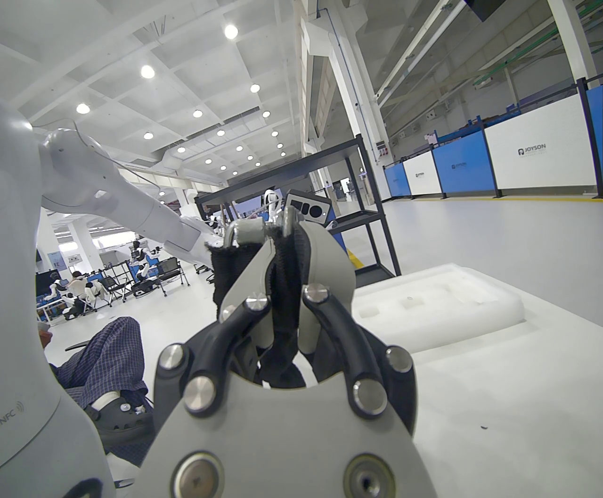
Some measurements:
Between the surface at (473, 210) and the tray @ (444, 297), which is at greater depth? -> The surface at (473, 210).
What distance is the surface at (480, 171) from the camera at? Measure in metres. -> 3.54 metres.
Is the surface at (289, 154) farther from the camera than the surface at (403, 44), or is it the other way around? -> The surface at (289, 154).
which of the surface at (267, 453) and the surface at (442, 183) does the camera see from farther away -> The surface at (442, 183).
